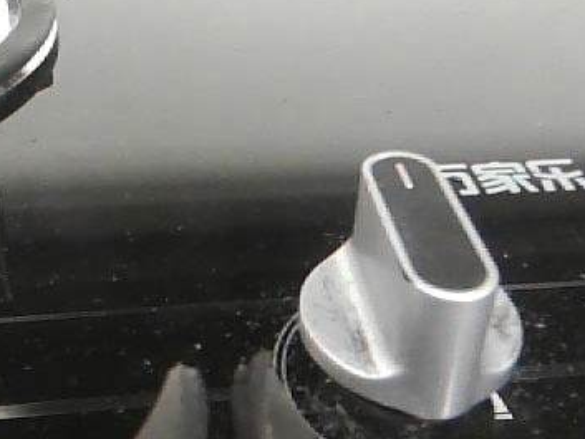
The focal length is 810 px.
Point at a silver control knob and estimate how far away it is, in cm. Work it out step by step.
Location: (415, 290)
Endpoints: (371, 401), (465, 211)
Size in pixels = sqrt((465 - 371)**2 + (401 - 211)**2) = 212 px
Physical size ~ 4.0 cm
Distance from the camera = focal length * physical size / size in pixels = 810 * 4.0 / 212 = 15.3 cm
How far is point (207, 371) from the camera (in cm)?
17.4
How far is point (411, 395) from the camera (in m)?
0.150
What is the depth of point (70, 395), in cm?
17.1
